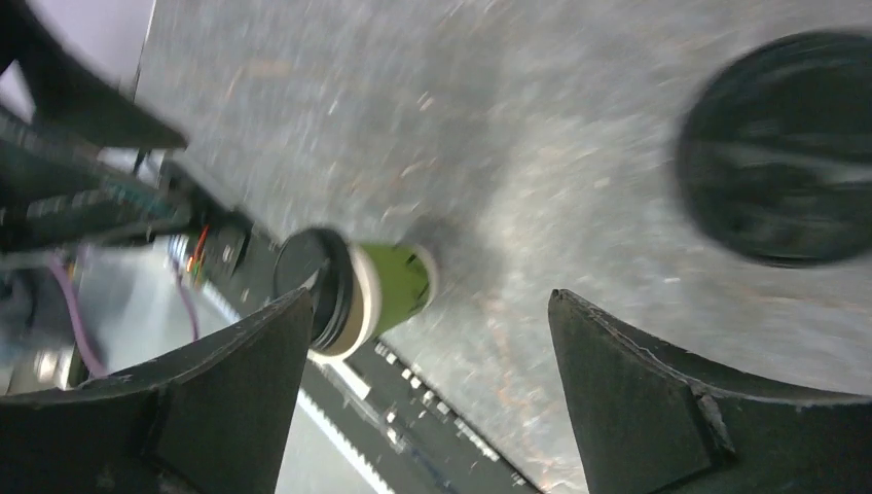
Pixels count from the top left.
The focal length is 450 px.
Input: In this image, is the black lid seen at (773, 160) less than 0.3 metres from the tips of the fingers? Write 1 for yes and 0 for no.
Output: 1
